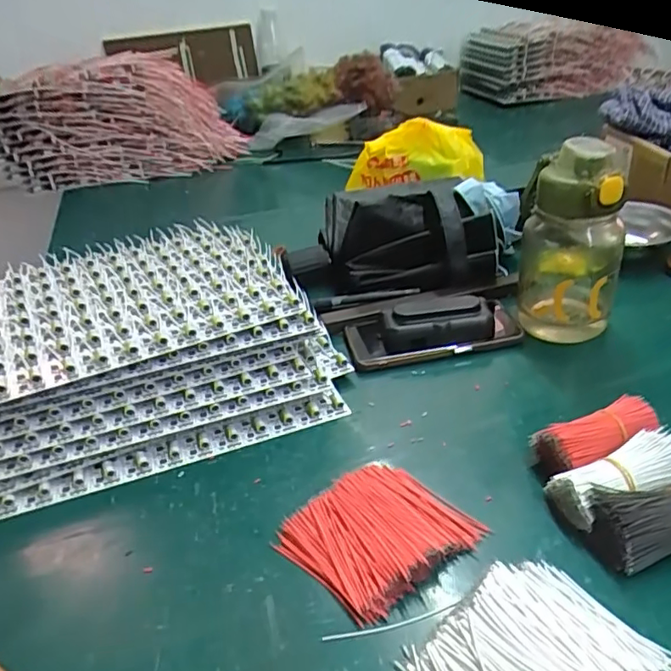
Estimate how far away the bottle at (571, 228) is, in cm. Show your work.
Opposite edges: (583, 136), (562, 345)
Physical span ≈ 18.9 cm
Apparent span = √((583 - 562)² + (345 - 136)²) = 210 px
Focal length ≈ 570 px
Distance from the camera = focal length × physical span / apparent span = 570 × 18.9 / 210 = 51.3 cm
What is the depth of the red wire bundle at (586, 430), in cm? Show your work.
Opposite edges: (533, 458), (654, 410)
Physical span ≈ 9.3 cm
Apparent span = √((654 - 533)² + (458 - 410)²) = 130 px
Distance from the camera = focal length × physical span / apparent span = 570 × 9.3 / 130 = 40.8 cm
